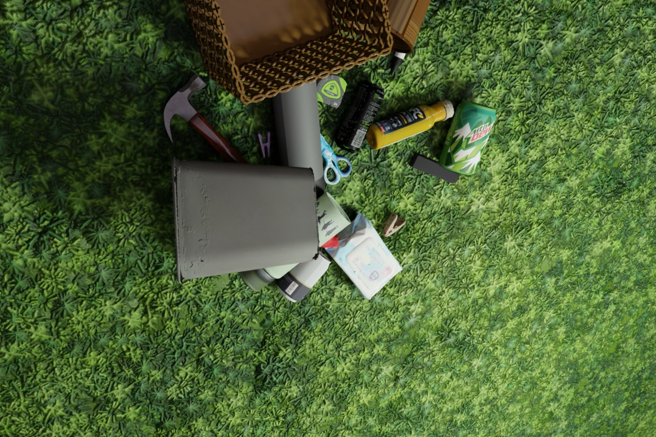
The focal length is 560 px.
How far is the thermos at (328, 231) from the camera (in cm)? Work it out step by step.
Opposite edges: (250, 288), (338, 204)
Real span across the line of sight ≈ 23.3 cm
Span in the image = sqrt((338 - 250)^2 + (288 - 204)^2) = 122 px
Distance from the camera = focal length * real span / span in the image = 560 * 23.3 / 122 = 107.0 cm
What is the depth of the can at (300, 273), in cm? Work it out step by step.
Opposite edges: (284, 296), (324, 255)
Real span across the line of sight ≈ 12.1 cm
Span in the image = sqrt((324 - 284)^2 + (296 - 255)^2) = 57 px
Distance from the camera = focal length * real span / span in the image = 560 * 12.1 / 57 = 118.9 cm
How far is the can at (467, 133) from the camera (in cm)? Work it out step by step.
Opposite edges: (479, 105), (454, 172)
Real span across the line of sight ≈ 15.3 cm
Span in the image = sqrt((479 - 454)^2 + (172 - 105)^2) = 72 px
Distance from the camera = focal length * real span / span in the image = 560 * 15.3 / 72 = 119.0 cm
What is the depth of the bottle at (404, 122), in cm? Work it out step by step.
Opposite edges: (366, 139), (453, 106)
Real span across the line of sight ≈ 18.9 cm
Span in the image = sqrt((453 - 366)^2 + (139 - 106)^2) = 93 px
Distance from the camera = focal length * real span / span in the image = 560 * 18.9 / 93 = 113.8 cm
